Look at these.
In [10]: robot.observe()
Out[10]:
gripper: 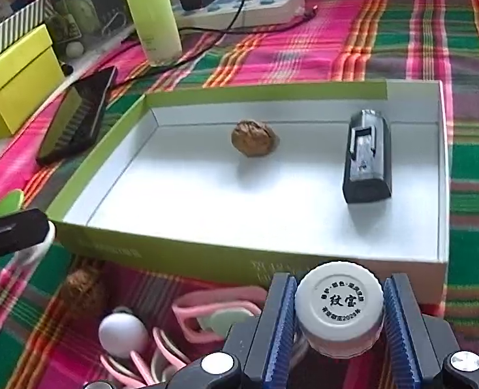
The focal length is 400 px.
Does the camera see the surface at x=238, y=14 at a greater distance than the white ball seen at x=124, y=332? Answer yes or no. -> Yes.
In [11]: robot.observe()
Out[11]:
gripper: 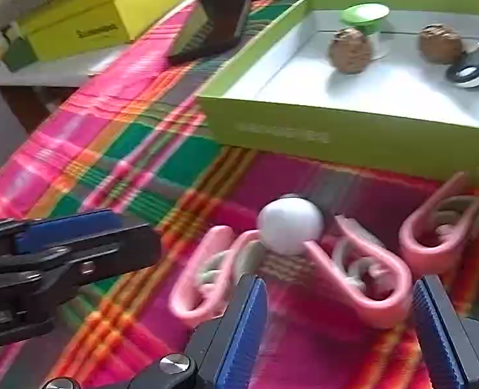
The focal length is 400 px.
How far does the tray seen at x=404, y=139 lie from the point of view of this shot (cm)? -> 15.8
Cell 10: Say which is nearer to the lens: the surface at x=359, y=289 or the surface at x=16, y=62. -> surface at x=359, y=289
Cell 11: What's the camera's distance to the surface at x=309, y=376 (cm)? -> 13.3
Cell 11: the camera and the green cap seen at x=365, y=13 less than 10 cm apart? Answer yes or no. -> No.
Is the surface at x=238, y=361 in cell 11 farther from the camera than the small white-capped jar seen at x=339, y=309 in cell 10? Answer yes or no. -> No.
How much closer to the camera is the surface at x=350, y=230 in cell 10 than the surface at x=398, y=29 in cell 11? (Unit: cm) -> 4.9
